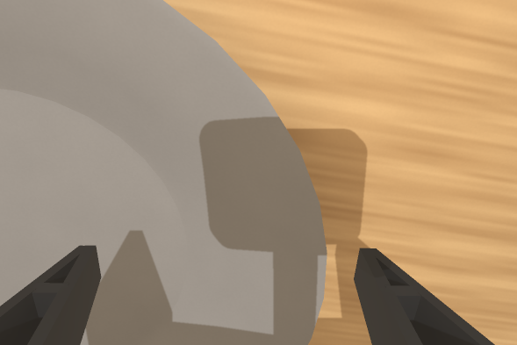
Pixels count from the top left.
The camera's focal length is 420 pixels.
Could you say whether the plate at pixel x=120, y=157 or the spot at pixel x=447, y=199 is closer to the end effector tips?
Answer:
plate
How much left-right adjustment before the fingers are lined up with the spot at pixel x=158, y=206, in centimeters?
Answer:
left: 2.6
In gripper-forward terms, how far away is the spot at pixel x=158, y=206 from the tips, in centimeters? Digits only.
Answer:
3.5
